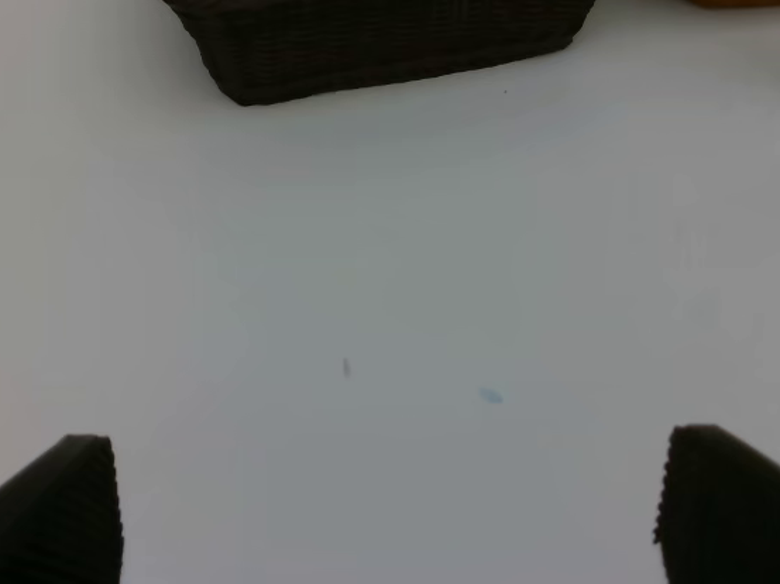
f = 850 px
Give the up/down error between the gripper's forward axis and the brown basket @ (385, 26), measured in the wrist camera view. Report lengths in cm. up: 0.2 cm
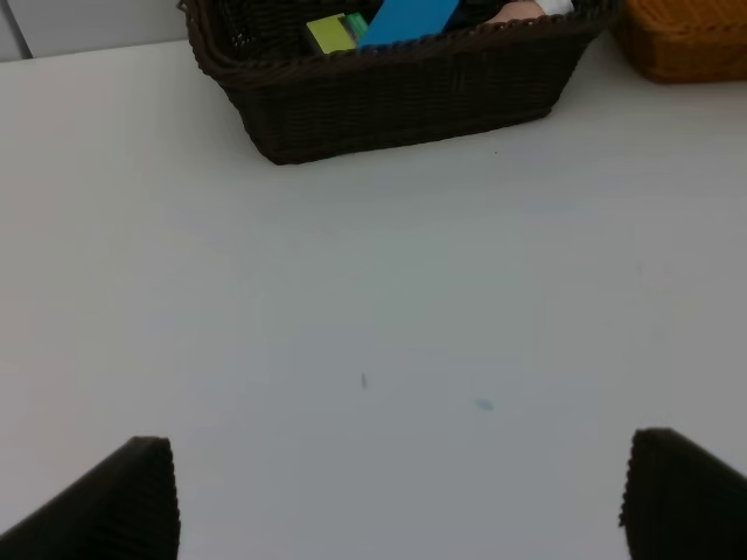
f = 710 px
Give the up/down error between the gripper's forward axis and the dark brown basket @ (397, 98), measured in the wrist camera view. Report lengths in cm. up: 0.2 cm
